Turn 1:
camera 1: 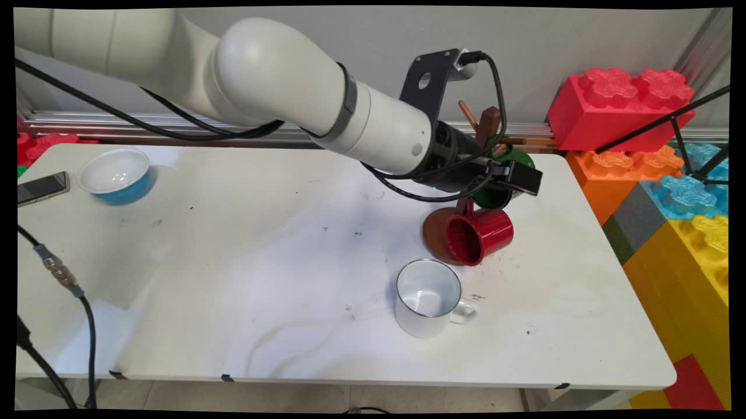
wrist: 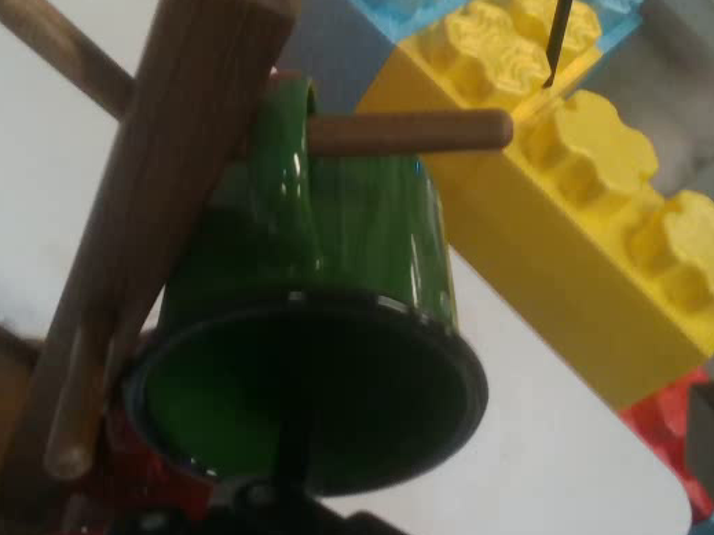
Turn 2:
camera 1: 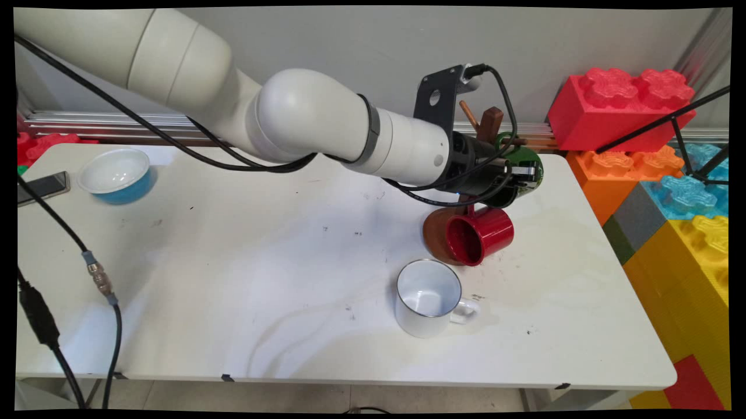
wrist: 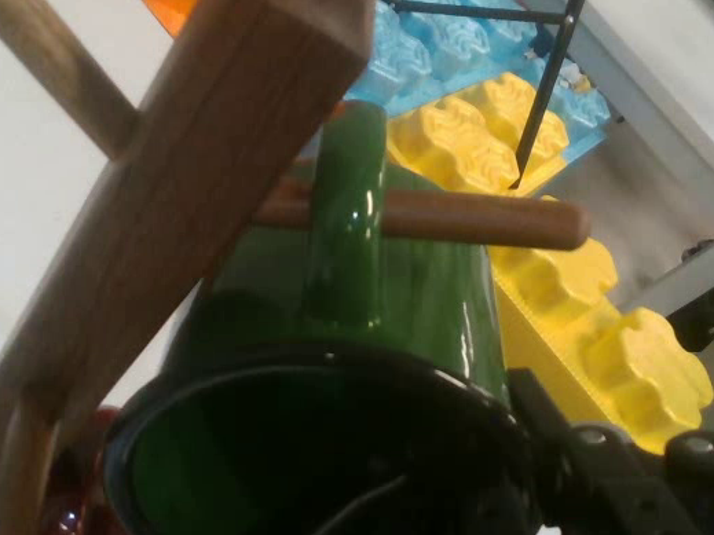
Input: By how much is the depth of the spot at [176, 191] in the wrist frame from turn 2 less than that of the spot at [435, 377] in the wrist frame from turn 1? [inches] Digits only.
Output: 3.3
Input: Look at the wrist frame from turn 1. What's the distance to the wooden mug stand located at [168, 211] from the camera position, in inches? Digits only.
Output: 7.4
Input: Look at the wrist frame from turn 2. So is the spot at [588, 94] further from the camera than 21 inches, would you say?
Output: yep
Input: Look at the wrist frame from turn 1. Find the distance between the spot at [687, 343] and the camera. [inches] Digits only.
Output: 31.7
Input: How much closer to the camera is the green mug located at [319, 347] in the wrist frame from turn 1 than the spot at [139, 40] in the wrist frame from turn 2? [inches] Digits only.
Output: 11.9
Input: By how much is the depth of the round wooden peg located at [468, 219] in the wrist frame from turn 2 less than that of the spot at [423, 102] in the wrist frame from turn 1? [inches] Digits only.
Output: 28.1
